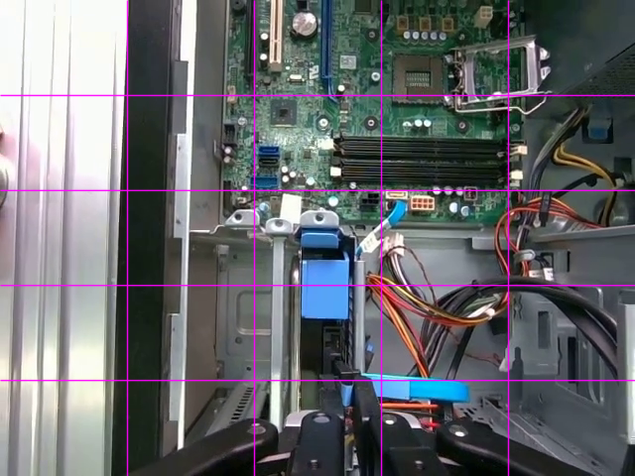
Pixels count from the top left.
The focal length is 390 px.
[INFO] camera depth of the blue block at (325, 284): 176 millimetres
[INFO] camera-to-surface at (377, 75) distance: 322 millimetres
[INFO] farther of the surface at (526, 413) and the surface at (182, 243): the surface at (526, 413)
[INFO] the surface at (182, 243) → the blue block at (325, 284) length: 65 millimetres
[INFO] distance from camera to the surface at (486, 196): 322 millimetres
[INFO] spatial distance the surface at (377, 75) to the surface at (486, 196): 135 millimetres
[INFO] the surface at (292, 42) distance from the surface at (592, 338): 302 millimetres
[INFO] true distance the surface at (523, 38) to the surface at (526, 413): 297 millimetres
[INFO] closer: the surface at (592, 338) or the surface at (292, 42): the surface at (592, 338)
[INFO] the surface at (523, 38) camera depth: 306 millimetres
